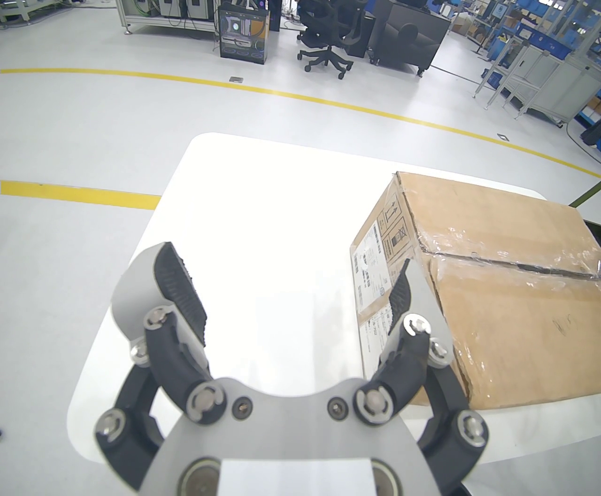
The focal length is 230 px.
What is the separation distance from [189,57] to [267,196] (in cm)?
272.4

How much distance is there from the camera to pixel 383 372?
6.9 centimetres

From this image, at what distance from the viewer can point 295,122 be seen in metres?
1.78

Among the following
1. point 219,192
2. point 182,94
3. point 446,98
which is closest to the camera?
point 219,192

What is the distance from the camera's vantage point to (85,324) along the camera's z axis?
78.5cm

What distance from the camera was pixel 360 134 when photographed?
1855 millimetres

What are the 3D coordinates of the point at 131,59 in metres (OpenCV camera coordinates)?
(-1.541, -1.841, 1.984)

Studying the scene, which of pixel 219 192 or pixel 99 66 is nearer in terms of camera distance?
pixel 219 192

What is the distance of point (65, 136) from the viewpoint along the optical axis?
130.2 cm

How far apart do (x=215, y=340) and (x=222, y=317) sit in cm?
3.2

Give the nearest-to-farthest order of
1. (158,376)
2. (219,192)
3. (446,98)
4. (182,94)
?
(158,376), (219,192), (182,94), (446,98)

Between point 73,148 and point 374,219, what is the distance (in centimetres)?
180.2

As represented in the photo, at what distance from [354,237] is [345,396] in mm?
378

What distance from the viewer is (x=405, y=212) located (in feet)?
0.79

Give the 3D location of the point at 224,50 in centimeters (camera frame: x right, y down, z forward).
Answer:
(-69.9, -210.1, 223.5)

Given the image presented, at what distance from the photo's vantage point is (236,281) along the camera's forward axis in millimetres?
339

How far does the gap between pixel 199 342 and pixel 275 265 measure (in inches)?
10.87

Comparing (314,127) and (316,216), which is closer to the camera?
(316,216)

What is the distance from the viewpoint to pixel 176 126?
1508mm

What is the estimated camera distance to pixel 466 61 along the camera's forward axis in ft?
13.15

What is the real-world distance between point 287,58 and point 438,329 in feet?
11.07

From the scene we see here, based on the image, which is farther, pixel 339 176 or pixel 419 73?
pixel 419 73

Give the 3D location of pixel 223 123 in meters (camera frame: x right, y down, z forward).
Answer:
(-0.496, -0.937, 1.617)
